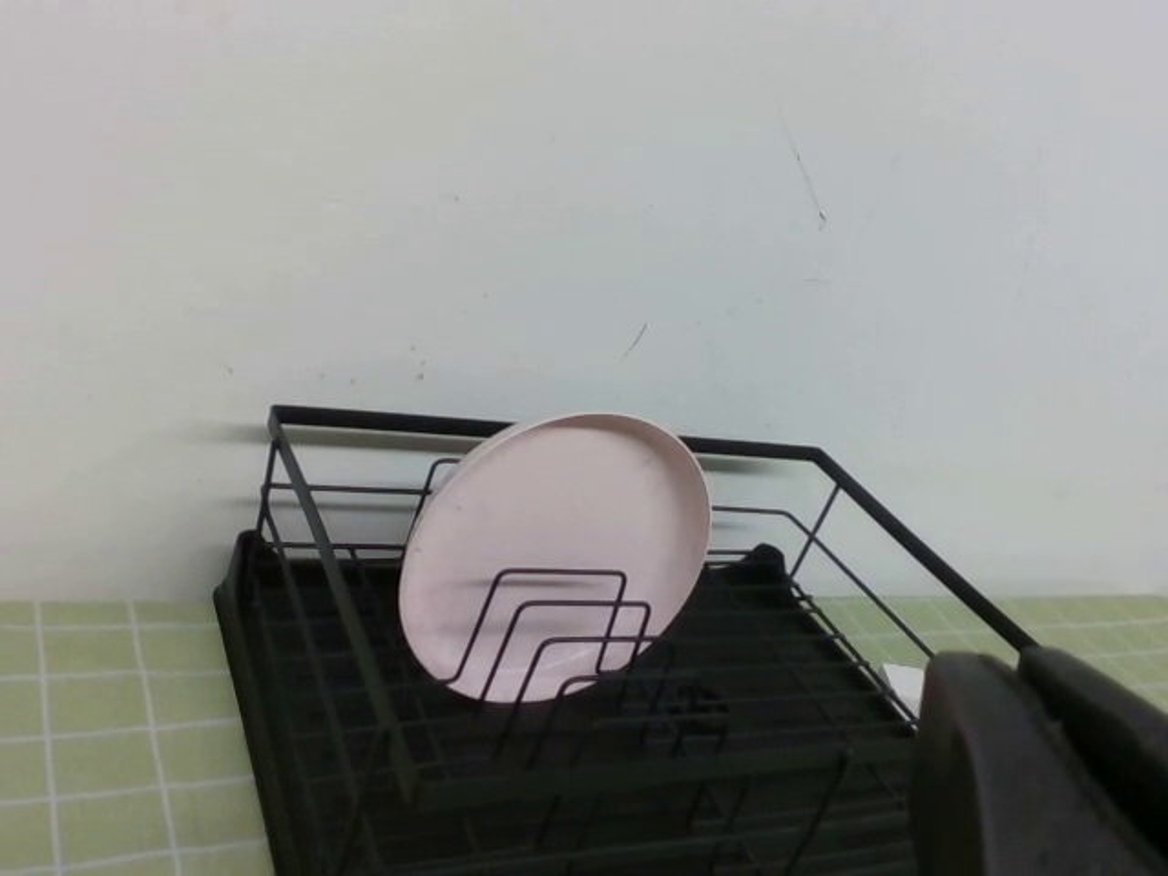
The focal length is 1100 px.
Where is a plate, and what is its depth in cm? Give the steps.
Position in the image: (594, 500)
Endpoints: (400, 590), (708, 526)
Size in the image = sqrt((708 - 400)^2 + (590 - 526)^2) = 315 px
Actual size: about 18.3 cm
Distance from the camera = focal length * actual size / size in the image = 1100 * 18.3 / 315 = 63.9 cm
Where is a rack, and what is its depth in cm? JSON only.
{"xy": [772, 794], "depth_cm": 64.8}
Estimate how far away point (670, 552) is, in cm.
65.3
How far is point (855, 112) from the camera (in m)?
0.720
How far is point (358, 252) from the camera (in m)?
0.640
